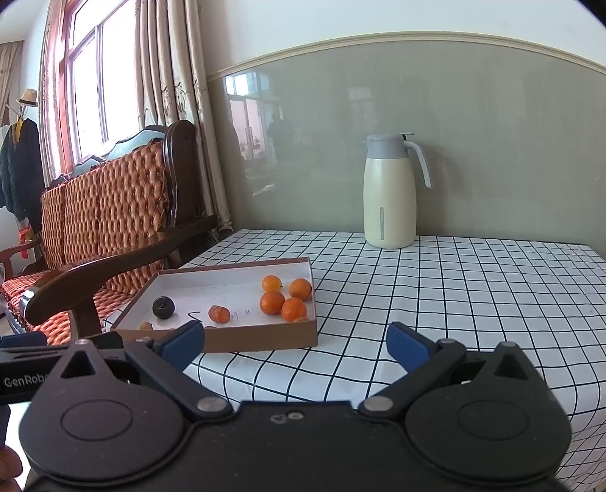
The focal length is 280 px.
Estimate the camera's range to the wooden sofa seen at (x=106, y=226). [metres] No need to be exact. Number only. Answer: 0.97
Estimate the distance from the camera to the spot at pixel (x=480, y=234). [metres] No need to be exact. Number only. Answer: 0.67
The cream thermos jug seen at (x=390, y=191) from the spot at pixel (x=219, y=169), distance in metres? No need to be exact. Number only. Answer: 0.58
Depth reading at the spot at pixel (x=140, y=219) in metres? No need to be exact. Number only. Answer: 0.86
Checking: how far is the dark round fruit from my camera right now in metres? No need to be exact. Number only. Answer: 0.47
